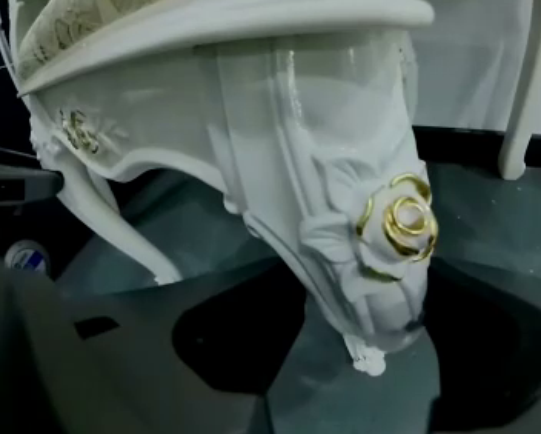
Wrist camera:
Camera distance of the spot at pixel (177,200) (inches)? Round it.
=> 27 in
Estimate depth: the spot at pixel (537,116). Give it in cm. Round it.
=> 22 cm
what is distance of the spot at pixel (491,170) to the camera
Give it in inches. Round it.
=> 16 in
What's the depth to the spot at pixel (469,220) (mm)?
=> 364 mm
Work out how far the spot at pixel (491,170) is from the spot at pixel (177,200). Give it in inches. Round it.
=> 33 in
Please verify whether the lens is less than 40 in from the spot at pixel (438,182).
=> Yes
